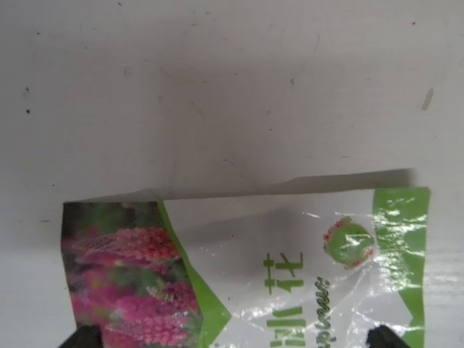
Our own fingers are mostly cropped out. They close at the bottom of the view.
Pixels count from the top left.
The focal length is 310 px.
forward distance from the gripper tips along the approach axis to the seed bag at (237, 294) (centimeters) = 3.1
